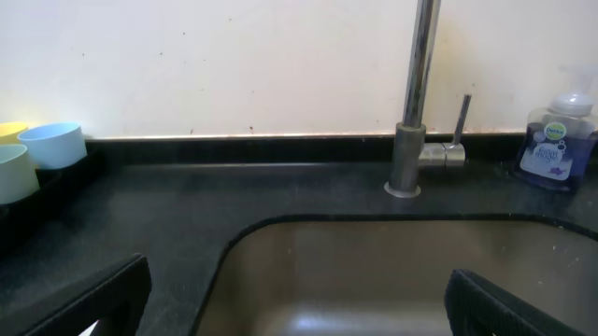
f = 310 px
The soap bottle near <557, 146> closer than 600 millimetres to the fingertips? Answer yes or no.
Yes.
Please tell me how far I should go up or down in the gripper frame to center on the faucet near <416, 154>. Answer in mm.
Down 82 millimetres.
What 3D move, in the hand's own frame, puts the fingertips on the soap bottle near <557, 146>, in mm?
Right 323 millimetres, down 78 millimetres, forward 290 millimetres.
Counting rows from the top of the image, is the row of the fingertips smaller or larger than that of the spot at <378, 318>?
Smaller.
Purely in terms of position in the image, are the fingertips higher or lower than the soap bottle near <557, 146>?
Lower.
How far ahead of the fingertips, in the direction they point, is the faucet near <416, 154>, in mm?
269 millimetres.
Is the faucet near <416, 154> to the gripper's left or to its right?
Right.
